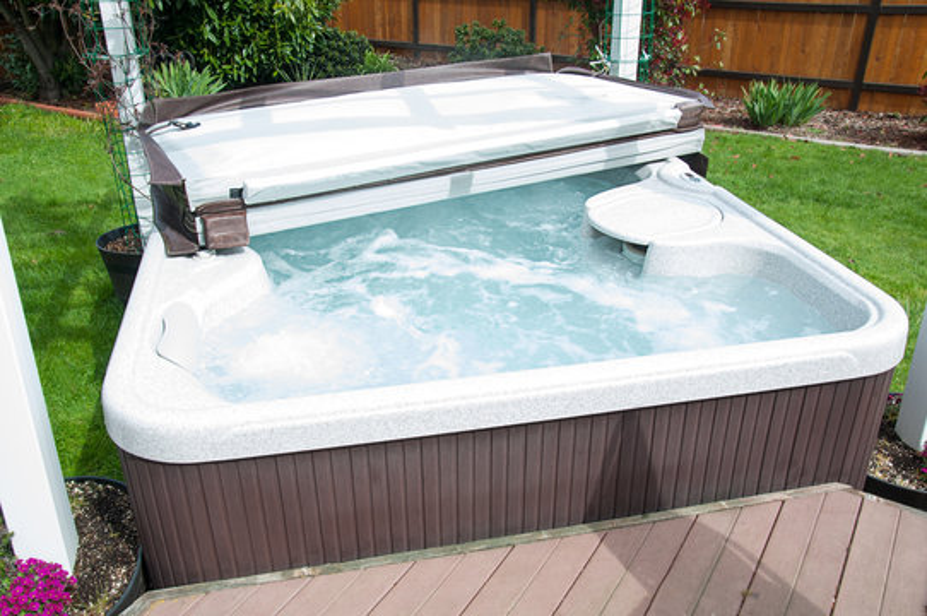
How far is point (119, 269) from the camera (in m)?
3.201
